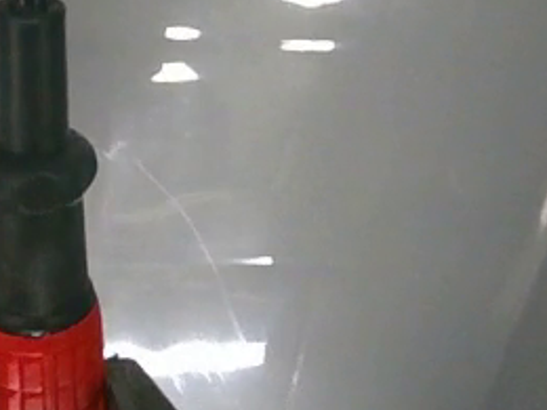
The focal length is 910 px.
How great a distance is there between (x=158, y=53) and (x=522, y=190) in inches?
3.26

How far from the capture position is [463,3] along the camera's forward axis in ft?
0.583

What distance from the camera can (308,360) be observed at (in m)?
0.220

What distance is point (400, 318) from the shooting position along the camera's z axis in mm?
218

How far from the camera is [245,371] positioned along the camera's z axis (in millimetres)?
218

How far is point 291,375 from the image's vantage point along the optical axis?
0.222 metres

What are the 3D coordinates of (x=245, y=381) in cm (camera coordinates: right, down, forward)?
(-0.7, 4.2, 21.9)

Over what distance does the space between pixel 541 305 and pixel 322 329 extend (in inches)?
1.88

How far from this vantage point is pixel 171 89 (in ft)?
0.570

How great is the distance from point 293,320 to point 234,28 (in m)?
0.073

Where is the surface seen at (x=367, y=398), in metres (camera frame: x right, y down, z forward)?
(0.022, 0.048, 0.231)

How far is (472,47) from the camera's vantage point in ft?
0.601

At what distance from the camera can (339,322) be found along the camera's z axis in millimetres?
215

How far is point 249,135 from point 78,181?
0.071 meters

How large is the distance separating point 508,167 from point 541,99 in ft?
0.050

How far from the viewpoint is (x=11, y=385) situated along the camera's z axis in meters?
0.122

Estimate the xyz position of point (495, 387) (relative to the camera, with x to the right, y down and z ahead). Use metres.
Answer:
(0.052, 0.045, 0.235)

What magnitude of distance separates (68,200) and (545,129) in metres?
0.114
